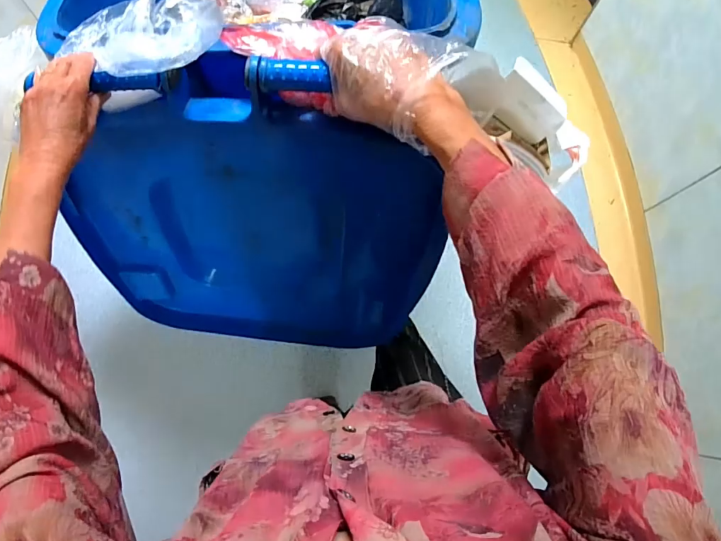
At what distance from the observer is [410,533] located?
0.195m

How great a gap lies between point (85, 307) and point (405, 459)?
1.217 metres

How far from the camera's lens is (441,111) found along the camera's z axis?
29.2 cm

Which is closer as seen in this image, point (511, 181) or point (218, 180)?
point (511, 181)

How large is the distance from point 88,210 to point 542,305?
61.1 cm

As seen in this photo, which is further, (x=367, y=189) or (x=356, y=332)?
(x=356, y=332)

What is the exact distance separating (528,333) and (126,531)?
0.302 metres

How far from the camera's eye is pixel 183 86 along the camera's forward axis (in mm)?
372

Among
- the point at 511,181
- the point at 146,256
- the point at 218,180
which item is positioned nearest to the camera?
the point at 511,181

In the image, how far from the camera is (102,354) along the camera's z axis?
3.966 ft

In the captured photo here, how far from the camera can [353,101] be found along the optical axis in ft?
1.077

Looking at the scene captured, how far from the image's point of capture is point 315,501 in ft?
0.760

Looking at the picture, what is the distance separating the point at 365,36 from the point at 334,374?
1.096 meters

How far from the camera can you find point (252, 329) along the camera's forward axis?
2.966 ft

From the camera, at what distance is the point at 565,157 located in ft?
1.732

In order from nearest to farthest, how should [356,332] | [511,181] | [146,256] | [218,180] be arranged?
[511,181]
[218,180]
[146,256]
[356,332]

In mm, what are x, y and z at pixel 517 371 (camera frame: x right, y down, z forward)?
(103, 63, 263)

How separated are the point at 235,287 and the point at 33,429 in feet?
1.985

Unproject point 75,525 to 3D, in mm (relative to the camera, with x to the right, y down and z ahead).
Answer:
(-146, 142, 168)

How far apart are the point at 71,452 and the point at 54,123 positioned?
26.2cm

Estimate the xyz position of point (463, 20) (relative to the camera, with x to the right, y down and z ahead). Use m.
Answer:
(0.124, -0.265, 0.407)

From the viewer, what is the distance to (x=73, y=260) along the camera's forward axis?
1.104 m
